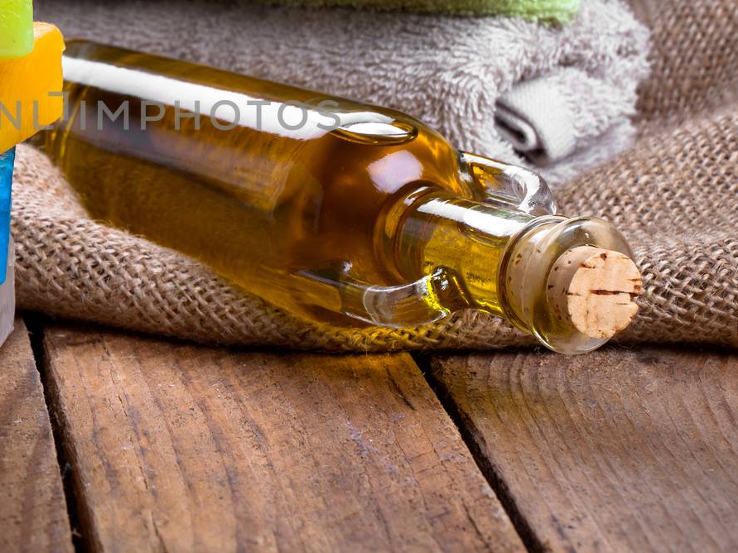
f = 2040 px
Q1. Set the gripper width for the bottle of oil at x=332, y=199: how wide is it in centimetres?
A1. 4.7

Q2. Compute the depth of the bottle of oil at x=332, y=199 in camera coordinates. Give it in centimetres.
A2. 43.1

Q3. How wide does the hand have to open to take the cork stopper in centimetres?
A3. 1.8

